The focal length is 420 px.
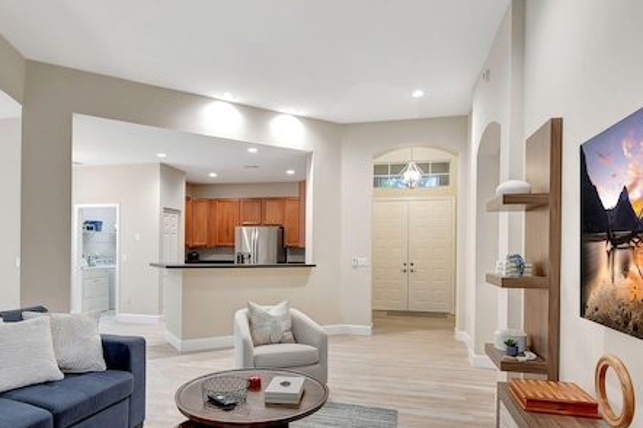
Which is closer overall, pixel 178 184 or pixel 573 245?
pixel 573 245

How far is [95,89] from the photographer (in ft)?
14.0

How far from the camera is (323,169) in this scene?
19.9 feet

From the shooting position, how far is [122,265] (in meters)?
6.74

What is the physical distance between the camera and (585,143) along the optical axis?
6.37 ft

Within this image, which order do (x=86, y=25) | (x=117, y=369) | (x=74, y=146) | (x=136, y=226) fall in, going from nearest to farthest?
(x=117, y=369) < (x=86, y=25) < (x=74, y=146) < (x=136, y=226)

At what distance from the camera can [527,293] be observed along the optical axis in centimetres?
271

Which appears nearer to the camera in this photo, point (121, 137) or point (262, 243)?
point (121, 137)

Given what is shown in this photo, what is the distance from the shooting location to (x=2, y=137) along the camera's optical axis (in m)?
4.24

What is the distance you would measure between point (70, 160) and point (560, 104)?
4084mm

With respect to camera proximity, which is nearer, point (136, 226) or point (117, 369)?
point (117, 369)

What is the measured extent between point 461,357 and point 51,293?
4.49 meters

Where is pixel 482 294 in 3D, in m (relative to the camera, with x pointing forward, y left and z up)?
(4.96, -1.84, -0.94)

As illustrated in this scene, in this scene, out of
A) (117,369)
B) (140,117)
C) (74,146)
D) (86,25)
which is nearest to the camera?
(117,369)

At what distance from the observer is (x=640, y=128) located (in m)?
1.51

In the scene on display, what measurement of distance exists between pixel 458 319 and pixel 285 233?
378 cm

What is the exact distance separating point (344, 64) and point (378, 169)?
4.06m

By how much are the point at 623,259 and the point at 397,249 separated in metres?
6.38

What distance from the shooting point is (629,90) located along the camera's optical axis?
1.65 meters

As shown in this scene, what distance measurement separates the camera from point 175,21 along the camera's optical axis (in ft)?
11.0

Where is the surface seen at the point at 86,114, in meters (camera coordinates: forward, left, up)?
(4.20, 2.40, 1.01)

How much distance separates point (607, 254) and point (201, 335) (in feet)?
14.8

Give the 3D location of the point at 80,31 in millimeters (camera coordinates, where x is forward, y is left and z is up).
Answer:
(3457, 2004, 1509)
